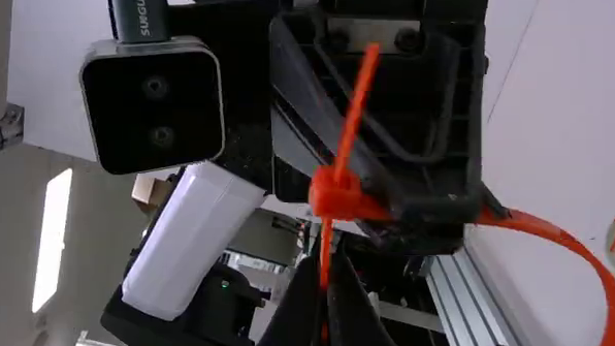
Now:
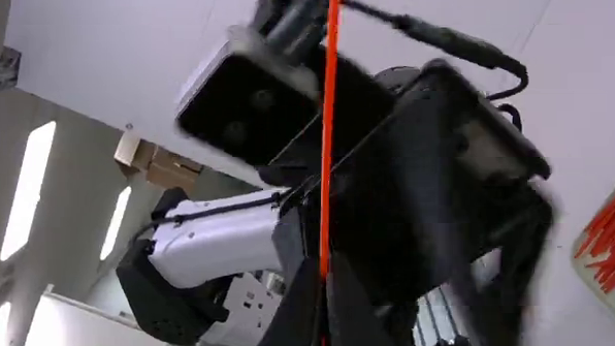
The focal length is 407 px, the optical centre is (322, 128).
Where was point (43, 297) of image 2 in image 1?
[78, 345]
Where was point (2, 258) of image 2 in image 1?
[34, 310]
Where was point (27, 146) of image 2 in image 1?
[46, 197]
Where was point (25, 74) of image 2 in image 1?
[30, 128]
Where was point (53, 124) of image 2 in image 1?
[69, 171]
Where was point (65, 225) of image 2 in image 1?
[92, 270]
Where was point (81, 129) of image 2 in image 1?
[96, 173]
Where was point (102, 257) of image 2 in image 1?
hidden
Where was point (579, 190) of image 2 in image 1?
[603, 177]
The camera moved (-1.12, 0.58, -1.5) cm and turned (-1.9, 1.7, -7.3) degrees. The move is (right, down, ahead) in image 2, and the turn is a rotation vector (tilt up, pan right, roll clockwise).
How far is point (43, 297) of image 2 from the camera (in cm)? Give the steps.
Same point in image 1: (78, 345)
Lens distortion: small
Without the rotation = (78, 345) rotated by (1.9, -1.7, 7.3) degrees = (40, 299)
Shift in x = 40 − 43 = -3 px, too small to triangulate
Estimated depth ≈ 364.3 cm
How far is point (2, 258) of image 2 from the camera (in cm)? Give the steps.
Same point in image 1: (34, 310)
Lens distortion: small
Without the rotation = (34, 310) rotated by (1.9, -1.7, 7.3) degrees = (-1, 259)
Shift in x = -1 − 2 = -3 px, too small to triangulate
Estimated depth ≈ 320.5 cm
